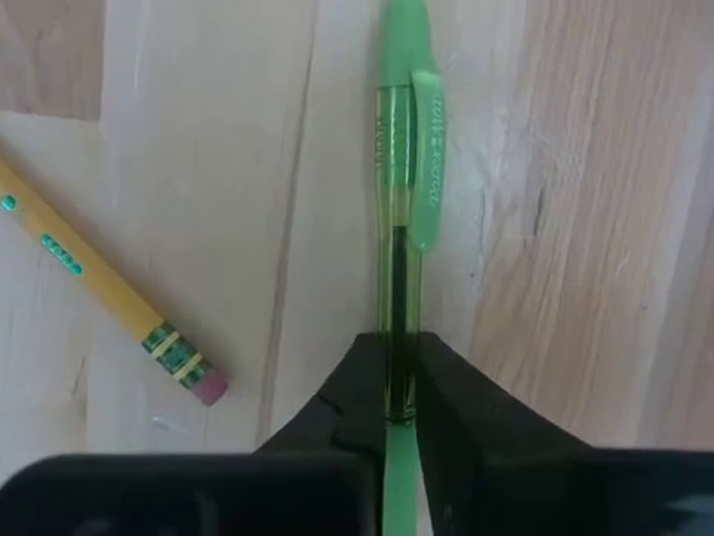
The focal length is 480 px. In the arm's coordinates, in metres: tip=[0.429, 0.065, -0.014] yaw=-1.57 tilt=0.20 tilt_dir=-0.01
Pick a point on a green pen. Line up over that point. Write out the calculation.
Green pen: pixel (399, 224)
Where the gripper would land: (392, 353)
Offset right in the picture ≈ 0.000 m
Offset up in the picture ≈ 0.029 m
Picture right, in the arm's axes = (cos(yaw), sin(yaw)) = (cos(-1.57), sin(-1.57)) = (0.001, -1.000)
Picture up, in the arm's axes = (-sin(yaw), cos(yaw)) = (1.000, 0.001)
Move = offset right × picture right + offset up × picture up = 0.000 × (0.001, -1.000) + 0.029 × (1.000, 0.001) = (0.029, 0.000) m
Target = tip + move = (0.429, 0.065) + (0.029, 0.000) = (0.458, 0.065) m
Length of the move = √(0.029² + 0.000²) = 0.029 m
Lined up before moving (within 0.02 m)? 0.029 ≥ 0.02, so no
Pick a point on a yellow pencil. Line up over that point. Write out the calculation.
Yellow pencil: pixel (33, 231)
Where the gripper would land: (392, 353)
Offset right in the picture ≈ -0.074 m
Offset up in the picture ≈ 0.028 m
Picture right, in the arm's axes = (cos(yaw), sin(yaw)) = (cos(-1.57), sin(-1.57)) = (0.001, -1.000)
Picture up, in the arm's axes = (-sin(yaw), cos(yaw)) = (1.000, 0.001)
Move = offset right × picture right + offset up × picture up = -0.074 × (0.001, -1.000) + 0.028 × (1.000, 0.001) = (0.028, 0.074) m
Target = tip + move = (0.429, 0.065) + (0.028, 0.074) = (0.457, 0.139) m
Length of the move = √(0.028² + 0.074²) = 0.079 m
Lined up before moving (within 0.02 m)? 0.079 ≥ 0.02, so no
